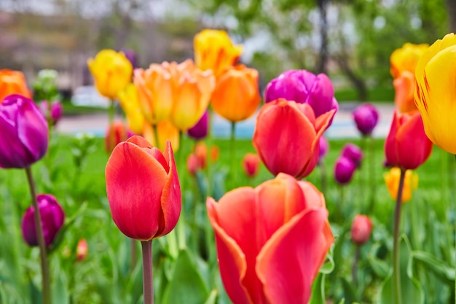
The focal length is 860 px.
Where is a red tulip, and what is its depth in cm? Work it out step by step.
Location: (143, 189)
Edges: (134, 135), (151, 238)
Size in the image = √((151 - 134)² + (238 - 135)²) = 104 px
Physical size ≈ 7.0 cm
Distance from the camera = focal length × physical size / size in the image = 860 × 7.0 / 104 = 57.9 cm
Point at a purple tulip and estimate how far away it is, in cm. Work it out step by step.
Location: (303, 90)
Edges: (268, 83), (335, 98)
Size in the image = √((335 - 268)² + (98 - 83)²) = 69 px
Physical size ≈ 5.8 cm
Distance from the camera = focal length × physical size / size in the image = 860 × 5.8 / 69 = 72.3 cm
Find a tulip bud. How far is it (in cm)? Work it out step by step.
Location: (46, 218)
Edges: (28, 245), (55, 198)
Size in the image = √((55 - 28)² + (245 - 198)²) = 54 px
Physical size ≈ 5.4 cm
Distance from the camera = focal length × physical size / size in the image = 860 × 5.4 / 54 = 86.0 cm
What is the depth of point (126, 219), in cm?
58.2
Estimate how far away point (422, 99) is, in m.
0.590
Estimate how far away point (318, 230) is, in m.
0.525
